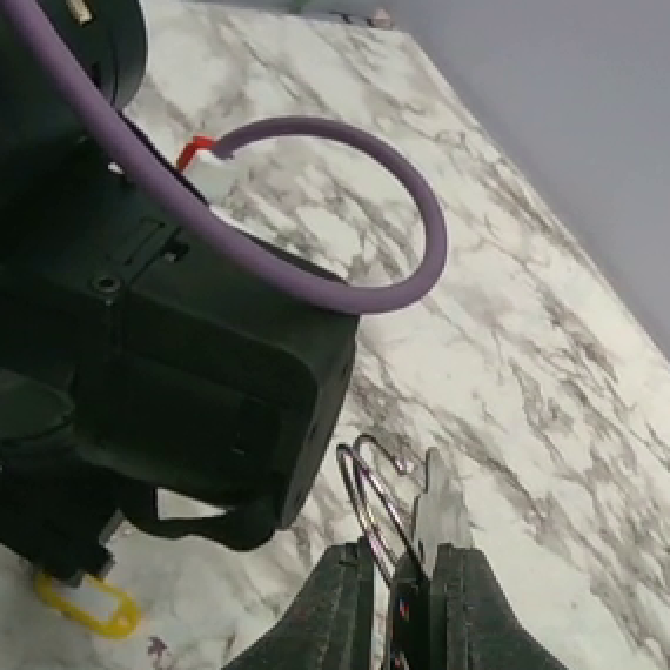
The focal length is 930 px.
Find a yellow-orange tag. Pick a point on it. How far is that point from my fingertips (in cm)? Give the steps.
Where the fingertips would meet: at (417, 569), depth: about 14.9 cm
Yellow-orange tag: at (95, 605), depth: about 41.3 cm
Ahead = object depth - fingertip depth = 41.3 - 14.9 = 26.4 cm
Right of the fingertips: about -15.6 cm
Down from the fingertips: about 5.1 cm
Total distance = sqrt(ahead^2 + right^2 + down^2) = sqrt(26.4^2 + (-15.6)^2 + 5.1^2) = 31.1 cm
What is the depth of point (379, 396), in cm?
58.6
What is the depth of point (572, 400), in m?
0.683
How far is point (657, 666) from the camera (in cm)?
56.3
